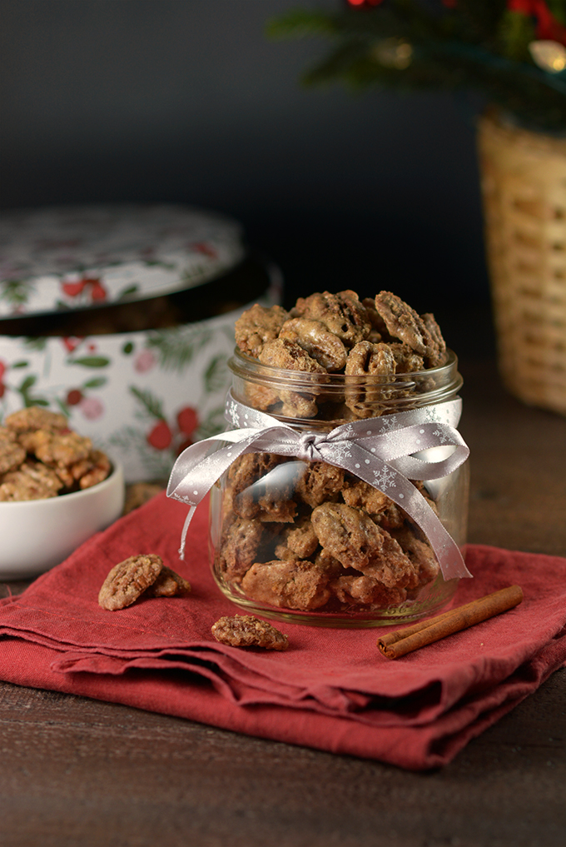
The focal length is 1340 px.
- the white ribbon at pixel (347, 451) camera depth: 0.489 meters.
- the cinnamon stick at pixel (449, 623) depth estimate: 0.494 meters.
- est. distance the white ribbon at pixel (347, 451) to the cinnamon stick at pixel (449, 623): 0.074 meters.
